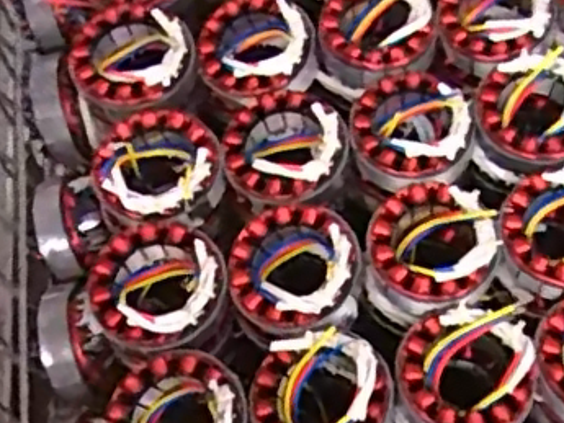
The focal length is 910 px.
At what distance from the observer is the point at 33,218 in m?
0.682

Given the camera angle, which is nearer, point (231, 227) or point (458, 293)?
point (458, 293)

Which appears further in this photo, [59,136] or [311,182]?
[59,136]

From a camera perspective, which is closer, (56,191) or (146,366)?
(146,366)

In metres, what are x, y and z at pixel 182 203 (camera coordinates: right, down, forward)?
(-0.065, -0.006, 0.619)

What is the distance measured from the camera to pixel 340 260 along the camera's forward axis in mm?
586

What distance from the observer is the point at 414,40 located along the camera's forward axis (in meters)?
0.657

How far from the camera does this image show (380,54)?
0.654 m

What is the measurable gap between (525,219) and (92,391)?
12.67 inches

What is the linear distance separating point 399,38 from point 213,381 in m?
0.278

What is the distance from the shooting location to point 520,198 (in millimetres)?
599

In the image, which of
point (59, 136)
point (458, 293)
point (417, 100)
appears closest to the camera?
point (458, 293)

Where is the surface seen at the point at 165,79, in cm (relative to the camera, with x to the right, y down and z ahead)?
(-8.1, -9.4, 66.0)

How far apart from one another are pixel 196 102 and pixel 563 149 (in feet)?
0.918

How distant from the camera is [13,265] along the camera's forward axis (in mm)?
667

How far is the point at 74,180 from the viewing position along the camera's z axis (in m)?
0.700

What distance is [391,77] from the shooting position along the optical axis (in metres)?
0.643

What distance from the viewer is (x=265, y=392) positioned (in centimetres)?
57.3

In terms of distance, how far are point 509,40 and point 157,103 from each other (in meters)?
0.256

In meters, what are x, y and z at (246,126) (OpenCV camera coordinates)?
(-0.025, -0.060, 0.646)

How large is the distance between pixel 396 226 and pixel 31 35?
34.0 centimetres

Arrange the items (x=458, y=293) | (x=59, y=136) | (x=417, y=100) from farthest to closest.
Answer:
(x=59, y=136), (x=417, y=100), (x=458, y=293)

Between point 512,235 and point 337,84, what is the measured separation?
18.2 centimetres
